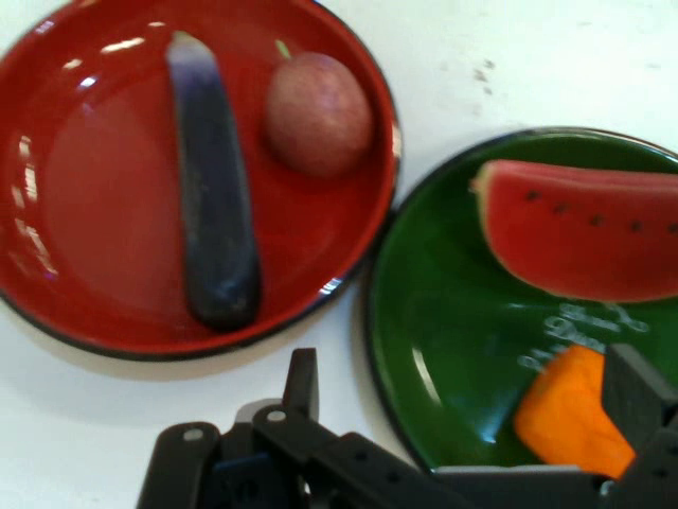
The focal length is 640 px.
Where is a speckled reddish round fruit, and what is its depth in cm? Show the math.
Location: (319, 113)
Endpoints: (319, 54), (319, 175)
Span in pixels = 175 - 54 = 121 px
Real span ~ 6.4 cm
Distance = focal length * real span / span in pixels = 640 * 6.4 / 121 = 33.9 cm
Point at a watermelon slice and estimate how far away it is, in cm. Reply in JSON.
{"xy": [577, 232], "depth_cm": 29.9}
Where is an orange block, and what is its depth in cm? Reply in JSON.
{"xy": [561, 421], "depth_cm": 27.9}
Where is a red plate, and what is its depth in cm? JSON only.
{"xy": [90, 228], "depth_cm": 36.9}
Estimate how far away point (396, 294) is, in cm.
33.9
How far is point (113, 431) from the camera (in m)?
0.328
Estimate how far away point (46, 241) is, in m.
0.364
